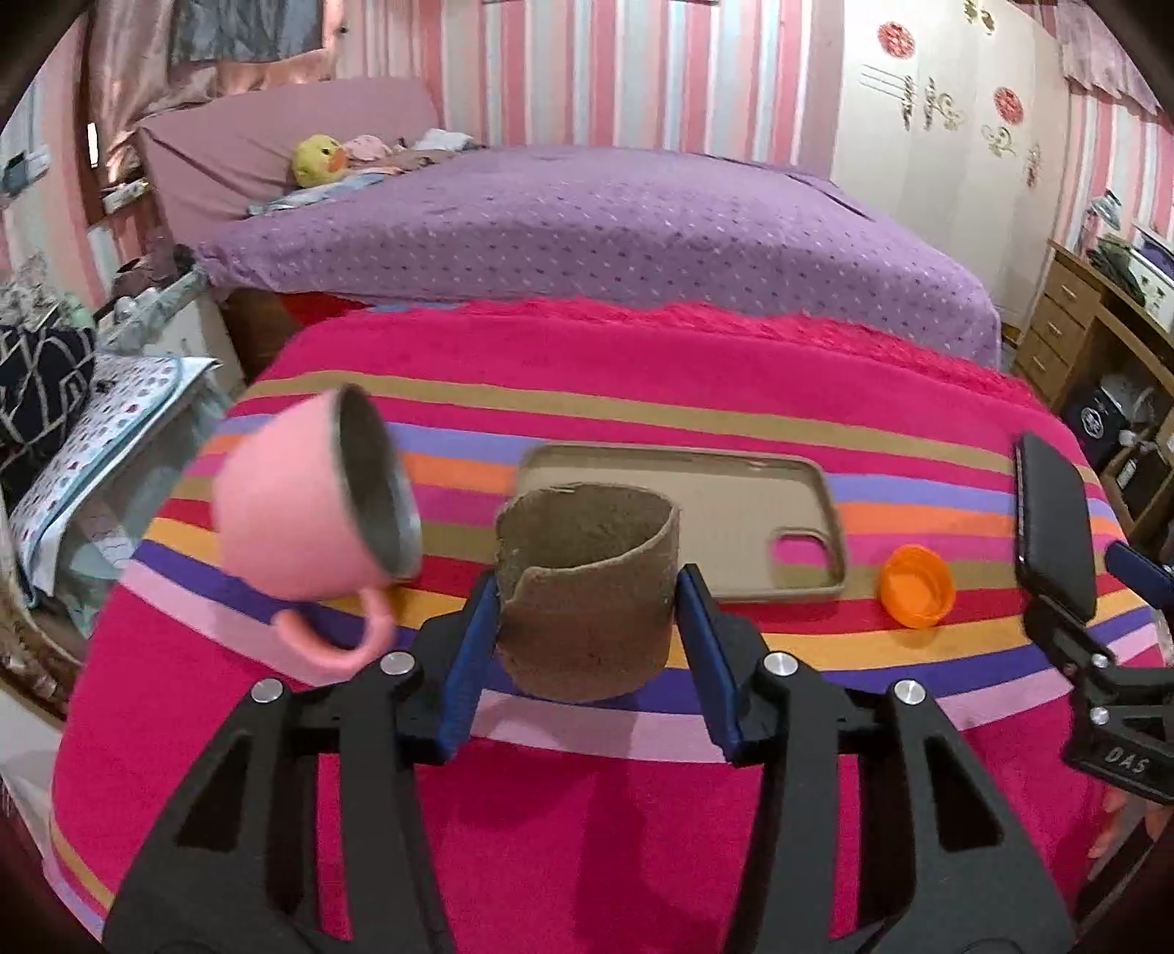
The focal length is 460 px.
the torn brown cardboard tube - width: 4.2cm.
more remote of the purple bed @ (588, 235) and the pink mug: The purple bed.
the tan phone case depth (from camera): 19.6cm.
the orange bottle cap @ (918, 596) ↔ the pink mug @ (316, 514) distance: 24.1cm.
